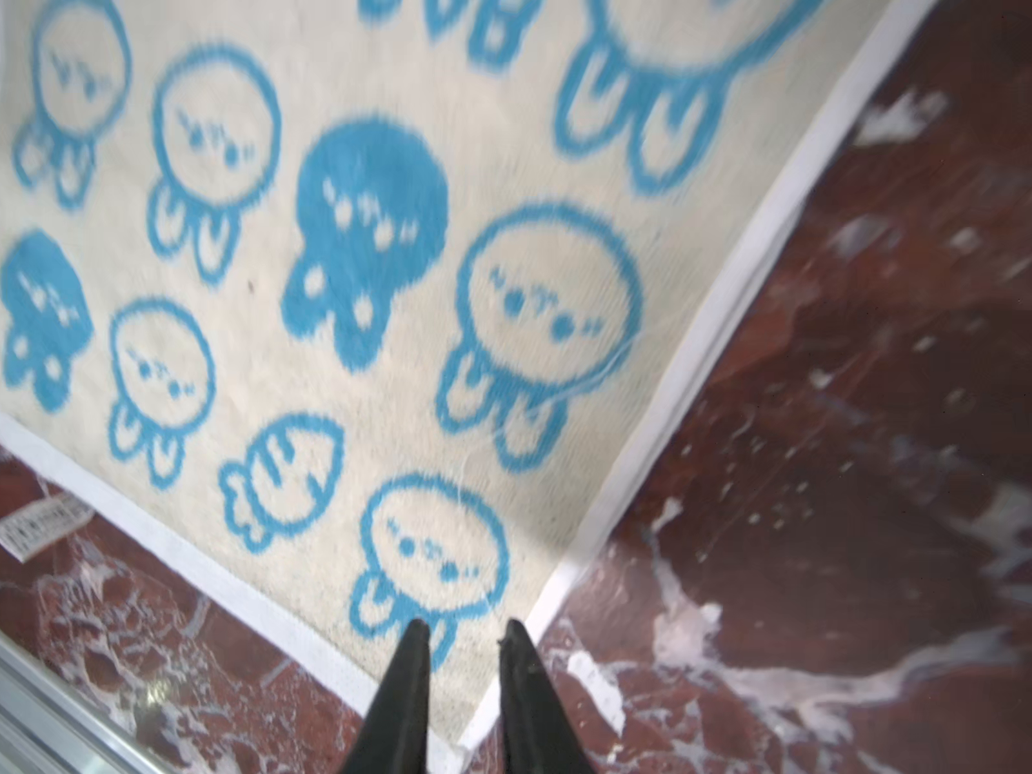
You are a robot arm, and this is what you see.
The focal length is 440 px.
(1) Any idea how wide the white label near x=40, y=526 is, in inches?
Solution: about 0.7 inches
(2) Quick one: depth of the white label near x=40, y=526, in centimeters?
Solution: about 17.3 centimeters
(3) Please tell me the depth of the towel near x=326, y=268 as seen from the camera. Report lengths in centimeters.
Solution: about 13.6 centimeters
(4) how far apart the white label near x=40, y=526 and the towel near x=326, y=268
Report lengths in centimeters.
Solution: about 15.6 centimeters
